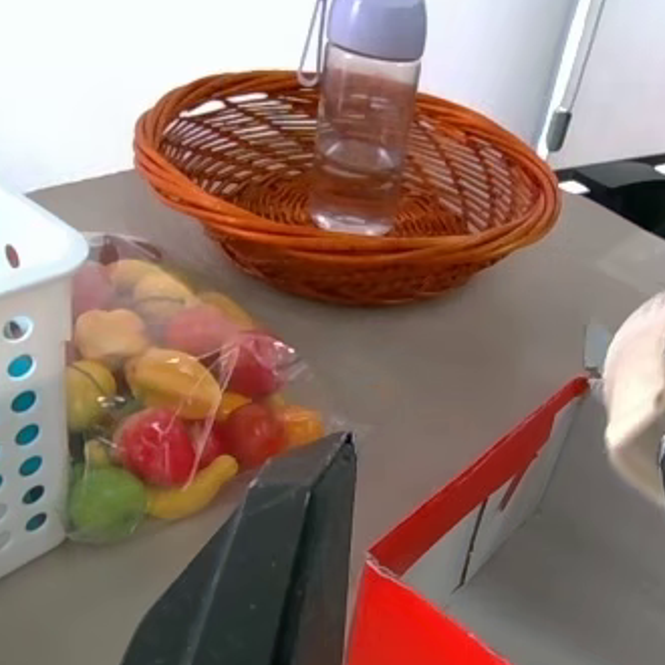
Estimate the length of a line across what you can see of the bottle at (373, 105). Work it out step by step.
Real span: about 5.9 cm
Edges: (319, 104), (414, 107)
Span in pixels = sqrt((414 - 319)^2 + (107 - 104)^2) = 95 px
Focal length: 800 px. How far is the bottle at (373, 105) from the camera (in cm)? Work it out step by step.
Distance from the camera = focal length * real span / span in pixels = 800 * 5.9 / 95 = 49.7 cm
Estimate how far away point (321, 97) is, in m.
0.496
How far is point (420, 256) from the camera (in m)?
0.422
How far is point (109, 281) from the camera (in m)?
0.365
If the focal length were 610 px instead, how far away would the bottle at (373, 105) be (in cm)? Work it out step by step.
Distance from the camera = focal length * real span / span in pixels = 610 * 5.9 / 95 = 37.9 cm
